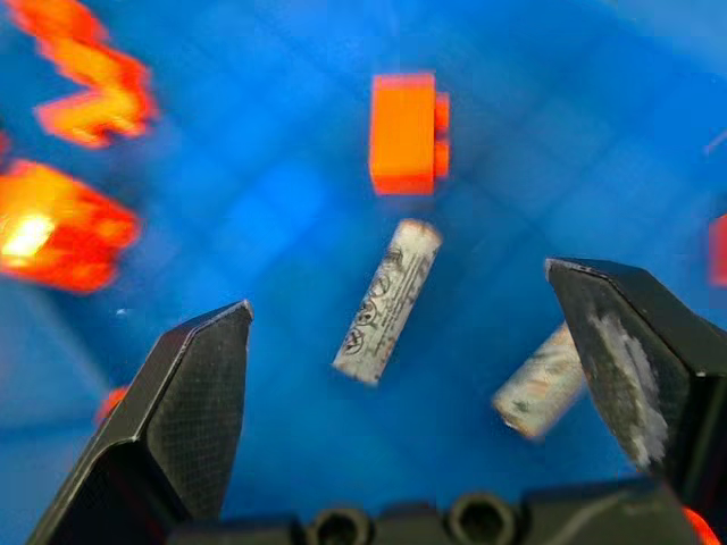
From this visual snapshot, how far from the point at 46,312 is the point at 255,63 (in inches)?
4.38

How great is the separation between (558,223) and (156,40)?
0.521ft

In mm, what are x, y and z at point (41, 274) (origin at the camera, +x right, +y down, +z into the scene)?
(-90, 1, 127)

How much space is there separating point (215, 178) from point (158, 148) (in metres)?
0.03

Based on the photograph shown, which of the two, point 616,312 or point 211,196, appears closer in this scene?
point 616,312

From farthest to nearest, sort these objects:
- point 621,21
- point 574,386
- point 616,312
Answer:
point 621,21 > point 574,386 > point 616,312

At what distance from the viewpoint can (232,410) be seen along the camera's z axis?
3.52 inches

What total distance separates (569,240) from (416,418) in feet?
0.23

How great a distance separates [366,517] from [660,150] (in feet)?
0.47

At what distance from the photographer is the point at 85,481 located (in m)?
0.06

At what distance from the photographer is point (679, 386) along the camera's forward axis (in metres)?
0.06

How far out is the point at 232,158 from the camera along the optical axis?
152 millimetres

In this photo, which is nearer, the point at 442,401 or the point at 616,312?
the point at 616,312

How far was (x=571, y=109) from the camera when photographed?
0.15m

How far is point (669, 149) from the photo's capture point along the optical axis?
0.14 meters

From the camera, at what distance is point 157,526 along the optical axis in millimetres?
66

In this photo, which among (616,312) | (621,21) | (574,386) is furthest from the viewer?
(621,21)

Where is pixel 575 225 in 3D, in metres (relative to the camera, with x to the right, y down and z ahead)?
(0.067, -0.014, 0.137)

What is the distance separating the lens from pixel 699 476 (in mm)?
62

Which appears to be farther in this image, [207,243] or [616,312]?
[207,243]

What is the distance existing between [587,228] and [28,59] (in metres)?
0.21

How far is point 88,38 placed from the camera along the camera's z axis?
0.486 ft

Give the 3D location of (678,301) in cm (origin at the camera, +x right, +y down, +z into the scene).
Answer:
(5.1, 0.5, 7.0)
